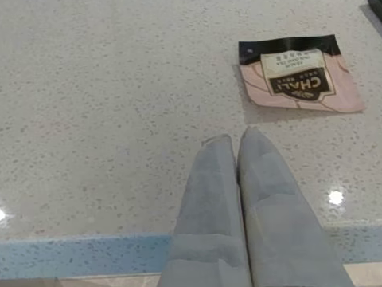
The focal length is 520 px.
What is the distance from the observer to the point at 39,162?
37.2 cm

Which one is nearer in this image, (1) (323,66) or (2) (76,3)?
(1) (323,66)

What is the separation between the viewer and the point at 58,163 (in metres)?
0.37

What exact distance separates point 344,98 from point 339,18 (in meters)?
0.13

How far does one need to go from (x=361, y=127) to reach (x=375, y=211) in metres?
0.08

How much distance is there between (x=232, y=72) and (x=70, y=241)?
209 mm

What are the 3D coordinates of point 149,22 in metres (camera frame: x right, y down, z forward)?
(-0.041, -0.116, 0.515)

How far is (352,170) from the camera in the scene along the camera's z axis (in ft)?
1.17

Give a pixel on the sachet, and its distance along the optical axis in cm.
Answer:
(301, 75), 43.0 cm

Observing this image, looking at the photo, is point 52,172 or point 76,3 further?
point 76,3

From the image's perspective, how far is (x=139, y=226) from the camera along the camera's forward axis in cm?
32.3

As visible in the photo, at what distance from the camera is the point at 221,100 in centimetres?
41.9

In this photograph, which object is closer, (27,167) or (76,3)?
(27,167)

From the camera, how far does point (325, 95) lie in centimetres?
41.4

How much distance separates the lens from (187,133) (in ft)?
1.28

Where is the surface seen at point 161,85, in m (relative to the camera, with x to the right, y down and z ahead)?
(-0.025, -0.047, 0.436)

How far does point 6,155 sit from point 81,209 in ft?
0.27

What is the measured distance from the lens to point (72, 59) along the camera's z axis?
1.547 ft
